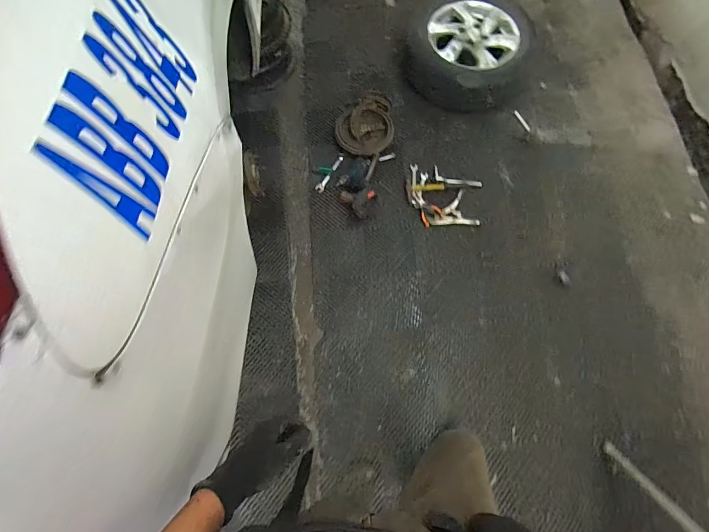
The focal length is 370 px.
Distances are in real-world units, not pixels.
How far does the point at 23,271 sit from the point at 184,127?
0.976ft

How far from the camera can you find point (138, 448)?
17.15 inches

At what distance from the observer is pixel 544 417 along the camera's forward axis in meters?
1.276

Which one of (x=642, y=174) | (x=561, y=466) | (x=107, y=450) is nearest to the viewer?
(x=107, y=450)

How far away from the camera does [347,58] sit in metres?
2.007

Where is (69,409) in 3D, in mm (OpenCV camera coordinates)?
(-263, 132, 342)

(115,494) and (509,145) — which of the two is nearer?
(115,494)

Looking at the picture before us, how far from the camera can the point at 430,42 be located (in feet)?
5.130

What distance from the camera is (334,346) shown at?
4.446ft

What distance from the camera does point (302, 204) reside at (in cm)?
151.4

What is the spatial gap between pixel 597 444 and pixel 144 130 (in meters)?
1.508

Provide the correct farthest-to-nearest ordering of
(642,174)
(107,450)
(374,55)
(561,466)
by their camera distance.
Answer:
1. (374,55)
2. (642,174)
3. (561,466)
4. (107,450)

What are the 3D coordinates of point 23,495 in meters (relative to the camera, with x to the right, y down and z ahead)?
(-0.283, 0.196, 0.317)

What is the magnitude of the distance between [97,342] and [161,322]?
0.342ft

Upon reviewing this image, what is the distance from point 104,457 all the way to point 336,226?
1.164m

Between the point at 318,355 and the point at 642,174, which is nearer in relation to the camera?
the point at 318,355

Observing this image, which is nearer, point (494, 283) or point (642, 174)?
point (494, 283)

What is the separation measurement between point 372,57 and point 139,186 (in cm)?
187.2

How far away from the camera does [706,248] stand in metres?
1.443

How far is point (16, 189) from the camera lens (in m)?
0.299

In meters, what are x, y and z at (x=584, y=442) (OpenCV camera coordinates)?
(0.768, 0.589, 1.240)

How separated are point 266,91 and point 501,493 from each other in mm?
1712

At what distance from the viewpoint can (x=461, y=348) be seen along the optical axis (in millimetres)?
1355
